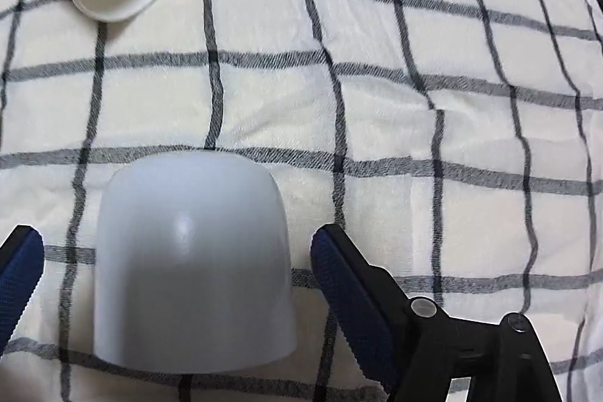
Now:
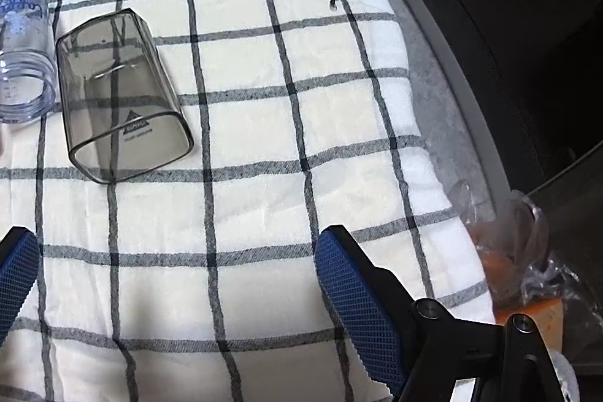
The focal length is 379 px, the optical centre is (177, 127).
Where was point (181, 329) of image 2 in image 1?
[475, 70]
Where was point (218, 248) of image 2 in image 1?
[487, 6]
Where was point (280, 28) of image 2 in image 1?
out of view
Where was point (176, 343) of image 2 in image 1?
[476, 82]
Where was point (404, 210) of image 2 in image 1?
[592, 26]
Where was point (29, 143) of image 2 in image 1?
out of view
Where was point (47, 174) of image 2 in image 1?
out of view
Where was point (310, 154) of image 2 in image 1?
out of view
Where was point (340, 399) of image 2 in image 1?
[582, 170]
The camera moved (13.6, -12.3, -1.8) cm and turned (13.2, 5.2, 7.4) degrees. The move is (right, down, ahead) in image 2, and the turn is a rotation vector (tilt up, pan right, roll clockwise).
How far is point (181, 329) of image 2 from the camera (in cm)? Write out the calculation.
Match in image 1: (475, 70)
Lens distortion: too large to triangulate
Depth ≈ 18.9 cm
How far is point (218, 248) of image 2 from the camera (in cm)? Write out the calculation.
Match in image 1: (487, 6)
Lens distortion: too large to triangulate
Depth ≈ 20.8 cm
